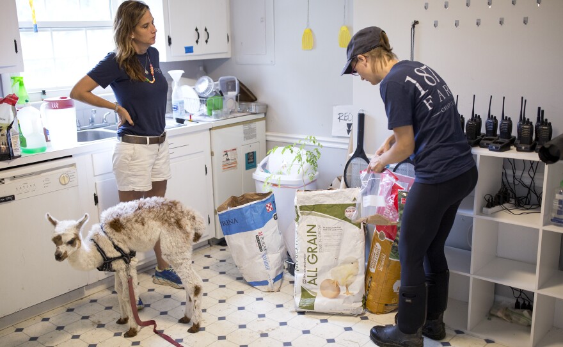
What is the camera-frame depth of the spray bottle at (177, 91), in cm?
400.8
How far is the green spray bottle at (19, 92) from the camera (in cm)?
323.4
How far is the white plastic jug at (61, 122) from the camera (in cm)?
317.8
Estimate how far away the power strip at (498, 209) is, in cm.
268.9
